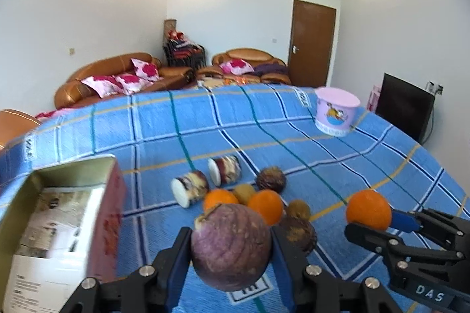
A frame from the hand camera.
Depth comparison between the pink tin box at pixel (336, 105) and the purple-brown round fruit at pixel (231, 238): which is farther? Answer: The farther one is the pink tin box.
I'd like to know the width of the purple-brown round fruit at pixel (231, 238). Roughly is fine. Answer: Looks like 4 cm.
In three-dimensional space, how far apart are the purple-brown round fruit at pixel (231, 238) and the pink tin box at pixel (336, 105)? Roughly is fine. Answer: Straight line: 38 cm.
